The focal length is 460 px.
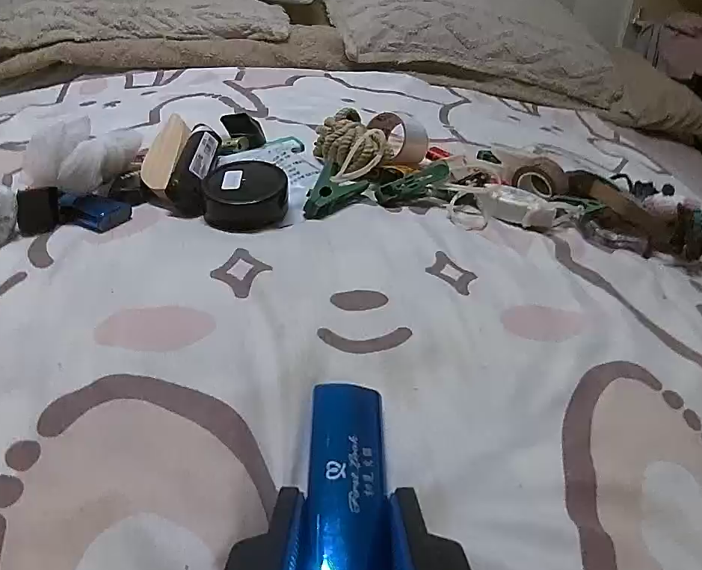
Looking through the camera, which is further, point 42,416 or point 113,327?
point 113,327

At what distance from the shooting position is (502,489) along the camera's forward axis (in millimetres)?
120

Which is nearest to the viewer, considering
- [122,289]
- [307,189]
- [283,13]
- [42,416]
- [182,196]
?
[42,416]

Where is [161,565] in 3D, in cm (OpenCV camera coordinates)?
(-4.7, 6.6, 8.9)

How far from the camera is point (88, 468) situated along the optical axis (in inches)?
4.26

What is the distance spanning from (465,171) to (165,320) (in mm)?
236

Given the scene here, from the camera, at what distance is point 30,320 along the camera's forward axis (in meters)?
0.160

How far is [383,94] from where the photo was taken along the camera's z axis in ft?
1.991

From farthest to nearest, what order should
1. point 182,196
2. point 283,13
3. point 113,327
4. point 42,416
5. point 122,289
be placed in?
point 283,13 → point 182,196 → point 122,289 → point 113,327 → point 42,416

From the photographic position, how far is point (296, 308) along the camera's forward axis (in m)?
0.183

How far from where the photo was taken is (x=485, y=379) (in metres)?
0.160

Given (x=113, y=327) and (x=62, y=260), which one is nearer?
(x=113, y=327)

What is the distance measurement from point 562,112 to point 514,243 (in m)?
0.652

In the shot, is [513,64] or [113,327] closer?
[113,327]

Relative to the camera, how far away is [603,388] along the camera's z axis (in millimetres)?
165

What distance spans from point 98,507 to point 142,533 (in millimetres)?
16

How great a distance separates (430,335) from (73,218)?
0.217 metres

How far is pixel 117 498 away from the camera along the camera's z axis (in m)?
0.102

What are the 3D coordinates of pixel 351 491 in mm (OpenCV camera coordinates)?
(0, 51, 106)

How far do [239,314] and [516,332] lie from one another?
4.53 inches

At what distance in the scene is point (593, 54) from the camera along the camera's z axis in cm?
87.7

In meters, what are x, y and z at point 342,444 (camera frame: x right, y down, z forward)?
(-0.002, 0.043, 0.120)

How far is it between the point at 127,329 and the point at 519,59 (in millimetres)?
944
